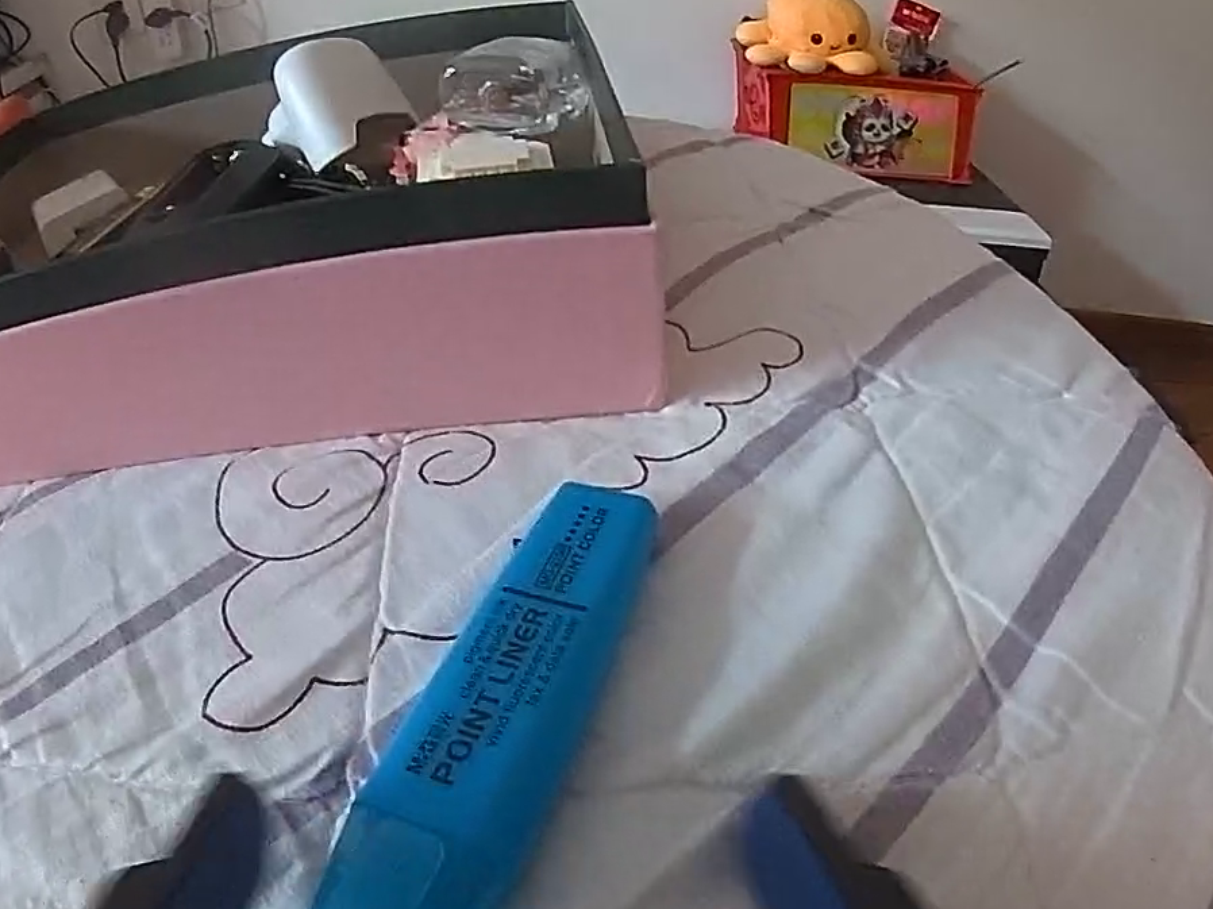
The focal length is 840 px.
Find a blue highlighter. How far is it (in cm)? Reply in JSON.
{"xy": [482, 747], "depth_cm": 11.8}
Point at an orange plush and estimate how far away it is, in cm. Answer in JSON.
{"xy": [816, 23], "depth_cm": 84.9}
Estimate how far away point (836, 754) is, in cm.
12.1
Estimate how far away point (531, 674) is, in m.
0.126
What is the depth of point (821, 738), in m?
0.123
